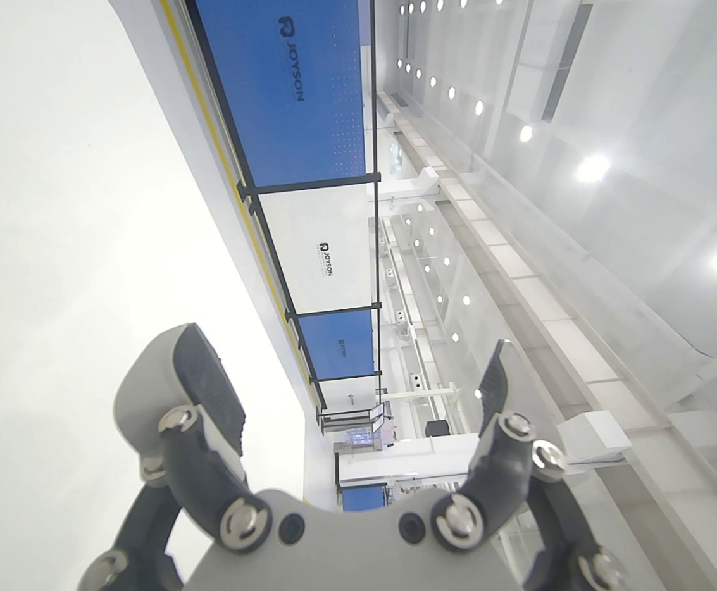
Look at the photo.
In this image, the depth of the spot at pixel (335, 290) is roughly 7 feet.
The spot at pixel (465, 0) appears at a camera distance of 16 feet.
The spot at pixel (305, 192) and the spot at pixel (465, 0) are 18 feet apart.
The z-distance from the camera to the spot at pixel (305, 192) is 6 feet.
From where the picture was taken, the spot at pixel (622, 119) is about 10 feet away.
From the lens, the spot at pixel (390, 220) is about 20 feet away.
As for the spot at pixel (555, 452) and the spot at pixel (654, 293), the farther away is the spot at pixel (654, 293).
